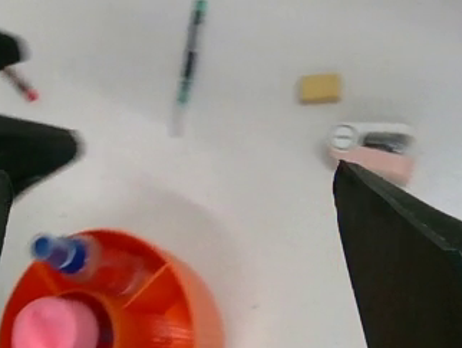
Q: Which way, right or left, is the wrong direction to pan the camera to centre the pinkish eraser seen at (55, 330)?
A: right
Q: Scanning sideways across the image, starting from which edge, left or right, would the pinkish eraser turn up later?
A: right
